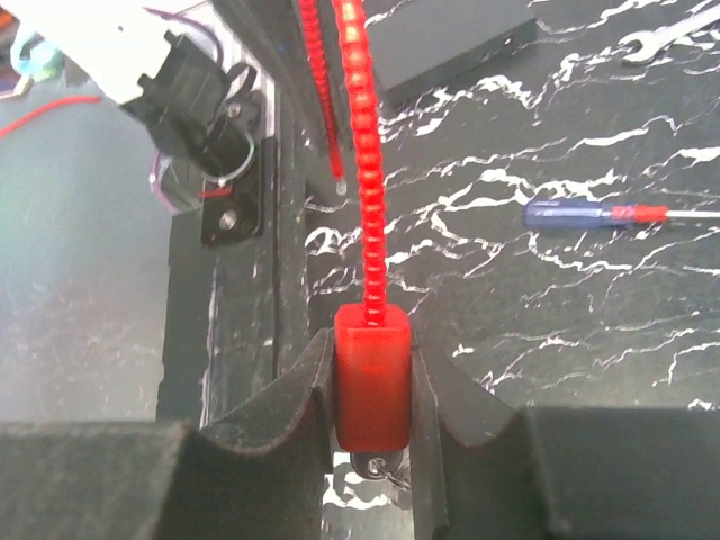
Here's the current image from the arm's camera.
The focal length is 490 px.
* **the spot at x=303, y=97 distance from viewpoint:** 7.0 in
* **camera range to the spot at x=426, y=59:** 18.8 in
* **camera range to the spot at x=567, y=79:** 17.3 in
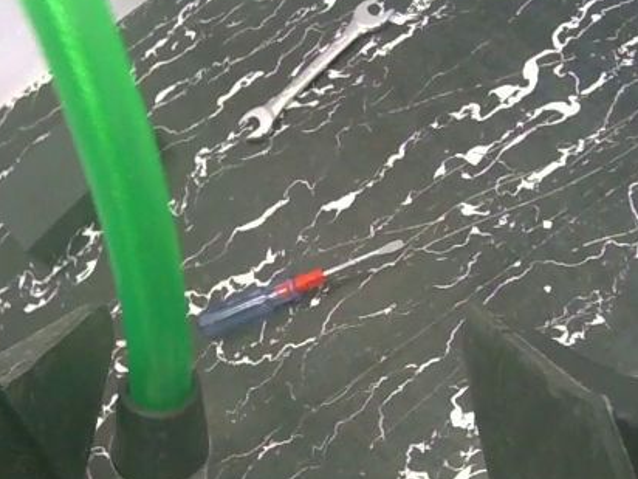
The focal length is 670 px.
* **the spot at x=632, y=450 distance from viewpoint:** 3.1 in
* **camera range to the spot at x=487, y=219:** 19.2 in
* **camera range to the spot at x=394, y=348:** 18.3 in
